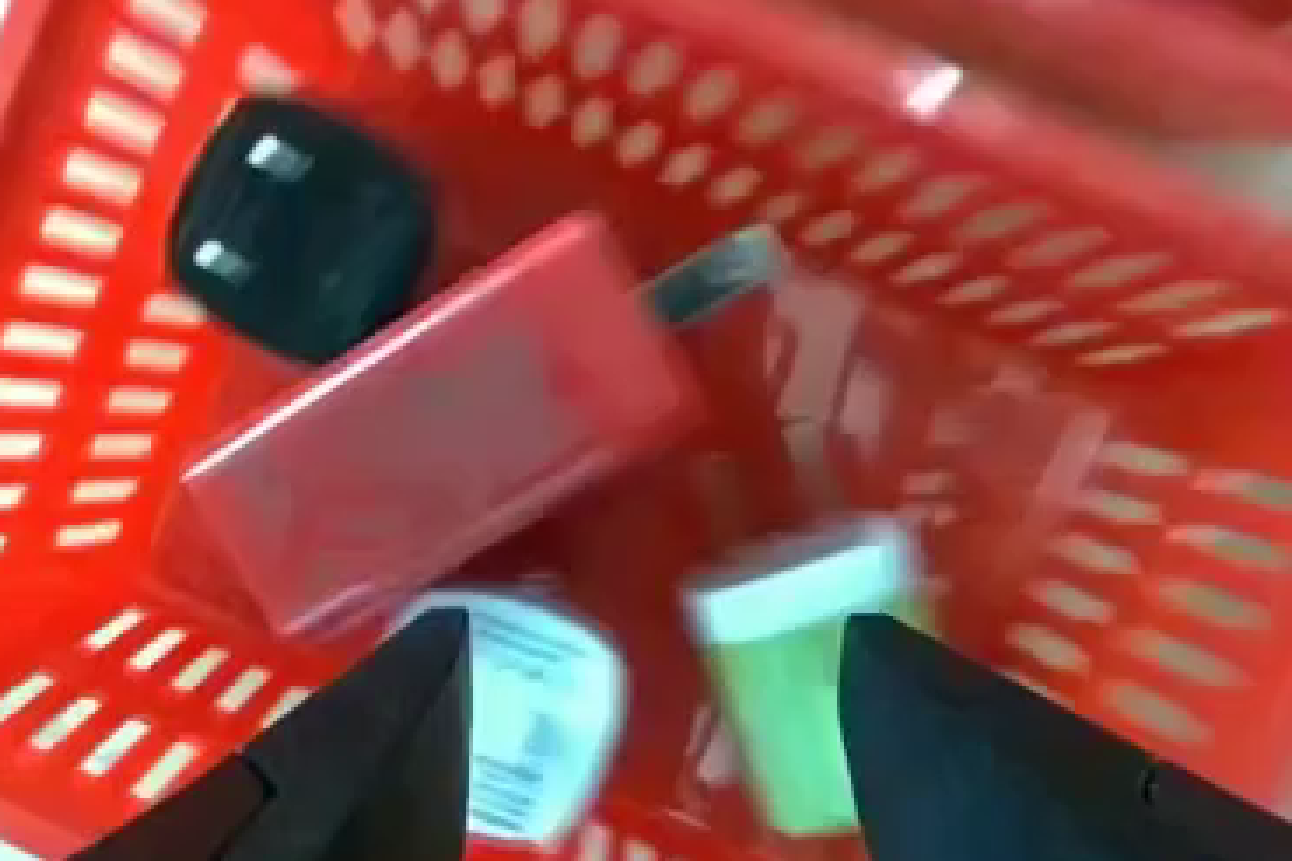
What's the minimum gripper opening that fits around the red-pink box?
approximately 26 millimeters

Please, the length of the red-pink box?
approximately 55 millimeters

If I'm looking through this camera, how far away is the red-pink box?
approximately 122 millimeters

